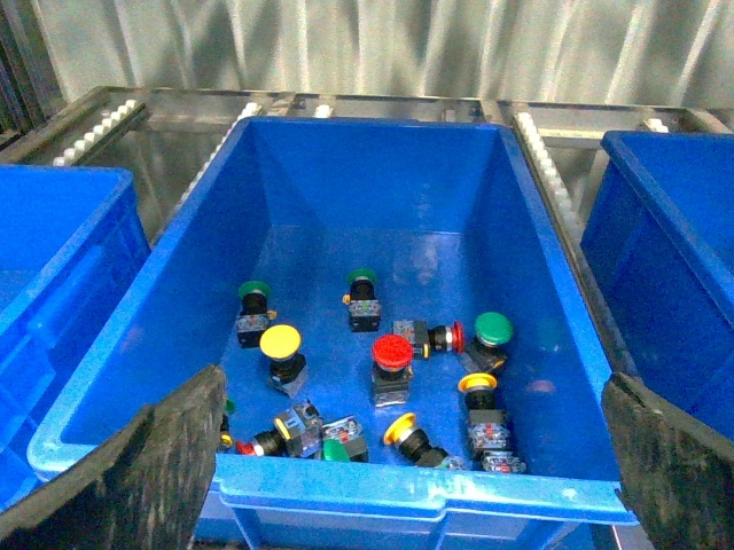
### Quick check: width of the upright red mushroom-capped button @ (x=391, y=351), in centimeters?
About 4 cm.

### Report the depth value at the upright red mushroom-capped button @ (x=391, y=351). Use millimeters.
Depth: 438 mm.

